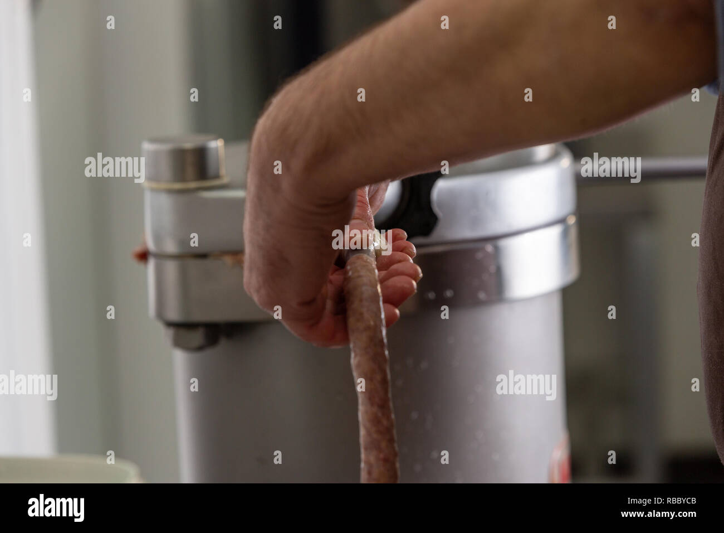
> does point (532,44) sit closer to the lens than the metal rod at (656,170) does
Yes
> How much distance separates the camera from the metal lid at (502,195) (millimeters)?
840 millimeters
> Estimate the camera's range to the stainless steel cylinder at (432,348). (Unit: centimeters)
81.9 centimeters
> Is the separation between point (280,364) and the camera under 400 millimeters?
No
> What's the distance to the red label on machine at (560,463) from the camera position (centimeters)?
93.4 centimeters
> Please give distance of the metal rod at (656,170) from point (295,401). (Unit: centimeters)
33.7 centimeters
